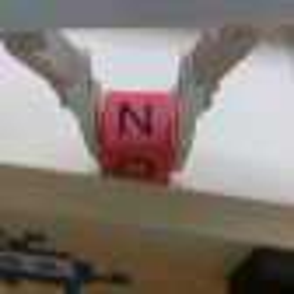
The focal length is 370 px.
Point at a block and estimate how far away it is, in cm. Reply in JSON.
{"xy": [134, 127], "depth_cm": 18.4}
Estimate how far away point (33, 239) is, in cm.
14.0
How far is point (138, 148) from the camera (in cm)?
18.0
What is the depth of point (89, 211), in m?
0.12
